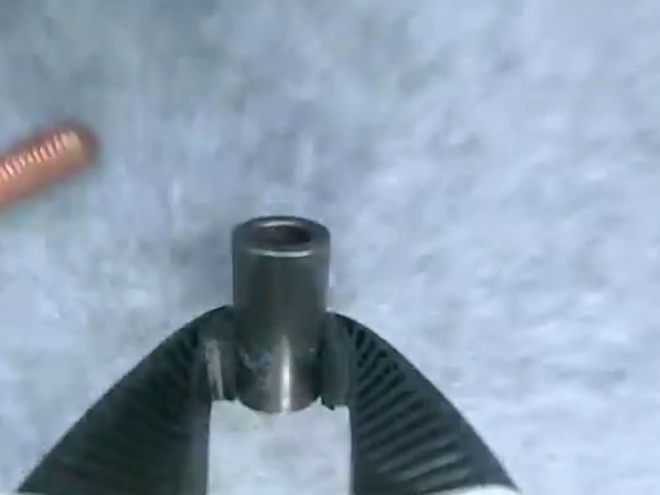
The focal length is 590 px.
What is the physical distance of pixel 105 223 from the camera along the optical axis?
0.12 meters

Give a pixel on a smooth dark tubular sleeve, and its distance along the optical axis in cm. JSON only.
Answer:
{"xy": [280, 261], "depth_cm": 10.1}

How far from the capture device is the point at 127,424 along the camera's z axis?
91mm

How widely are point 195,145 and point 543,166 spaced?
0.221ft

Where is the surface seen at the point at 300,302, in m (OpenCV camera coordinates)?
(-0.005, 0.010, 0.106)

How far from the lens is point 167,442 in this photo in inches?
3.50

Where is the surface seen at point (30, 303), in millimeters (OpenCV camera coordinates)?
(-66, 12, 130)

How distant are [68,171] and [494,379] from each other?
10.2 centimetres

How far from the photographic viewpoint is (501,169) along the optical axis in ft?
0.38

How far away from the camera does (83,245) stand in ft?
0.40

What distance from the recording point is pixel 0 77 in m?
0.11

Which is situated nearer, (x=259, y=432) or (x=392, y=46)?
(x=392, y=46)

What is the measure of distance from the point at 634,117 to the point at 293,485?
11.7cm

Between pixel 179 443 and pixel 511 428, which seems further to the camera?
pixel 511 428

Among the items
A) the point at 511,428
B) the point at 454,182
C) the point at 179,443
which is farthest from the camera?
the point at 511,428

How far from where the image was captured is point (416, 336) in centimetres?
13.4

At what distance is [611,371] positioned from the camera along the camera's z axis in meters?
0.14

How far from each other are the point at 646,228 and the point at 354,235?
59 millimetres
